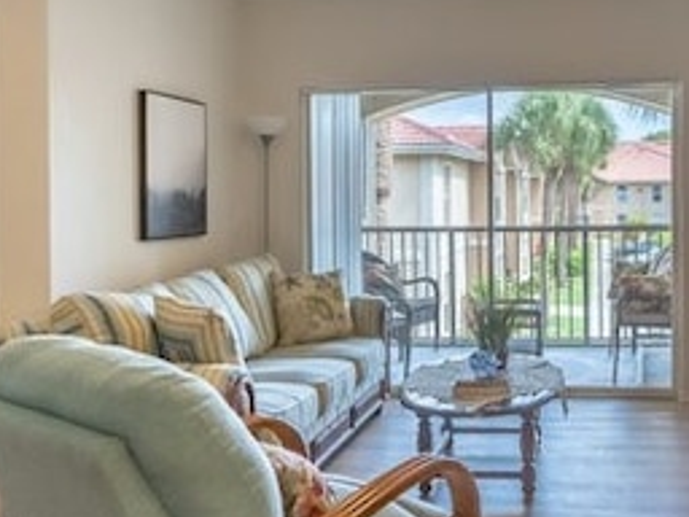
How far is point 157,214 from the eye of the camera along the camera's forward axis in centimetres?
429

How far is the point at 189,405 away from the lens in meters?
1.52

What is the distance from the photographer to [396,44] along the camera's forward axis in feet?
16.0

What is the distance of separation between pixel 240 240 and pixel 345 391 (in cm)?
158

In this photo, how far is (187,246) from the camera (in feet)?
15.2

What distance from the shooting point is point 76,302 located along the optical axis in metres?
3.22

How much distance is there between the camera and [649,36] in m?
4.38

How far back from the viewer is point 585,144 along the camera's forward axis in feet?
15.9

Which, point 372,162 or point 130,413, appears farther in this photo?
point 372,162

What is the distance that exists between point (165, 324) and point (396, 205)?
2.51 meters

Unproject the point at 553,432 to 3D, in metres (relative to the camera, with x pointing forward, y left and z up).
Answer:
(4.09, -1.08, -0.89)

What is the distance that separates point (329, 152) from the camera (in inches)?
210

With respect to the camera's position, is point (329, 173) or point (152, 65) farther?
point (329, 173)

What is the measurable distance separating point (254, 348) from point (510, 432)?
1348 mm

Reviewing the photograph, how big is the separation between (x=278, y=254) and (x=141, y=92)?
4.93ft

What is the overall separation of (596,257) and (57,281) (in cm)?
313

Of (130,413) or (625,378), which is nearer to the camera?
(130,413)

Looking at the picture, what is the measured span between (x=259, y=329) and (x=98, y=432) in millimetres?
2830

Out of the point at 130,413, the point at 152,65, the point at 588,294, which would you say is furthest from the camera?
the point at 588,294

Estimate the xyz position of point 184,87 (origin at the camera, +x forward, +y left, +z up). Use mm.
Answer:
(4577, 814, 925)

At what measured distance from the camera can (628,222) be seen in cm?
486

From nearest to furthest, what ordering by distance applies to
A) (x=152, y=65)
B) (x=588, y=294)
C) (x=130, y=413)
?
(x=130, y=413) → (x=152, y=65) → (x=588, y=294)

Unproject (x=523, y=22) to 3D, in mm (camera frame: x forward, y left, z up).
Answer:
(4611, -1056, 1397)
